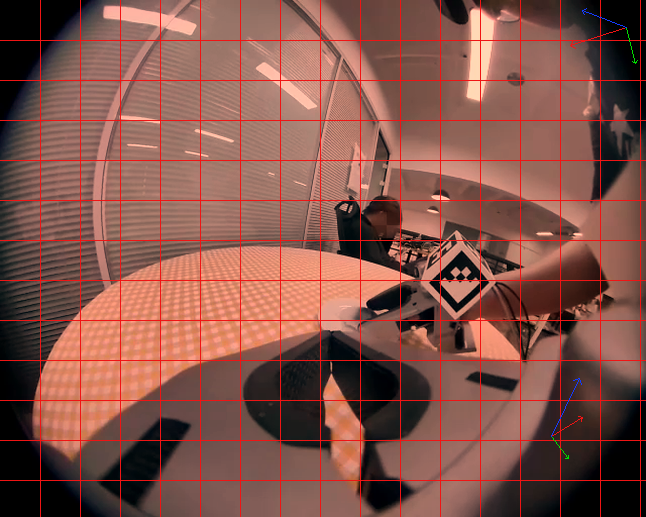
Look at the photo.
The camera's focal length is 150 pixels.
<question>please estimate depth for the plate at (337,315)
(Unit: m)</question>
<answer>Approximately 0.275 m.</answer>
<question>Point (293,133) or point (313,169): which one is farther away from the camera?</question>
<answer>Point (313,169).</answer>
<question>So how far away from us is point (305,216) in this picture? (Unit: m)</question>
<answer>Approximately 1.056 m.</answer>
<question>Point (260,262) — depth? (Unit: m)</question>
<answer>Approximately 0.491 m.</answer>
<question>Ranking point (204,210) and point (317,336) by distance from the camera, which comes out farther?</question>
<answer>Point (204,210).</answer>
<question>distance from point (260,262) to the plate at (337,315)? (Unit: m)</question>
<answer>Approximately 0.335 m.</answer>
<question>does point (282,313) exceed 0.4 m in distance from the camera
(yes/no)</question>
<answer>No.</answer>
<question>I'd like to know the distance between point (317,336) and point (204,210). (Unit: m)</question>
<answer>Approximately 0.689 m.</answer>
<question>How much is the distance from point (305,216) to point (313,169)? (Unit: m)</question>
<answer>Approximately 0.340 m.</answer>
